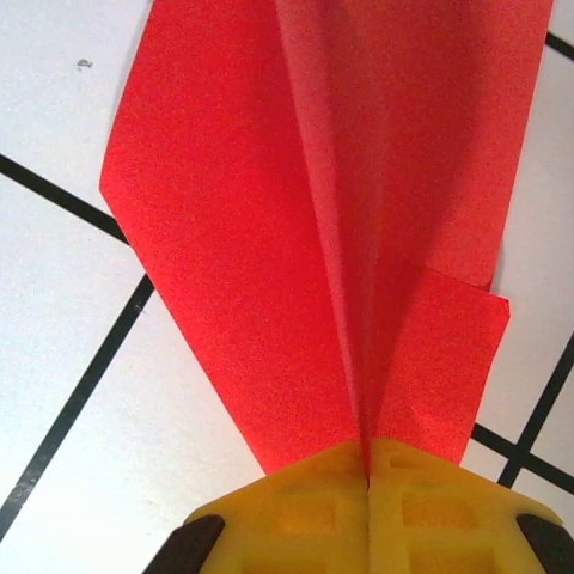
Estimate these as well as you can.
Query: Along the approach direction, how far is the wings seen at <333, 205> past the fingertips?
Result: 4.4 cm.
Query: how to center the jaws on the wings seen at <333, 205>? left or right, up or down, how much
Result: 0.8 cm to the left, 4.0 cm up.
